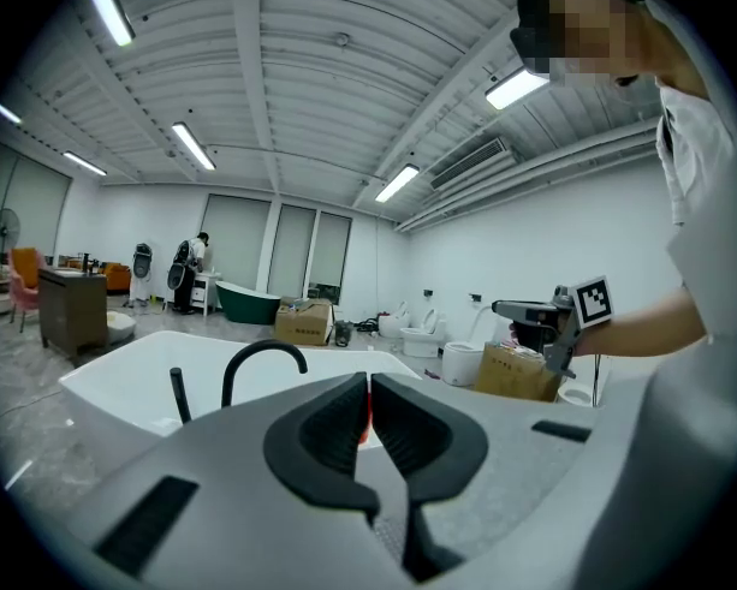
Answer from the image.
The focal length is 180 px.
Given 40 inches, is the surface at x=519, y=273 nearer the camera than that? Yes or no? no
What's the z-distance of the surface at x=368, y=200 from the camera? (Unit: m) ~3.784 meters
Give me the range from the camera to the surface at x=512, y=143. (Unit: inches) ~57.7 inches
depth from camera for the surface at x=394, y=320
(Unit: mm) ~3693 millimeters
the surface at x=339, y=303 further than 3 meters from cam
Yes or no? yes
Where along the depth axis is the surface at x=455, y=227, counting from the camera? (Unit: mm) ~3224 millimeters
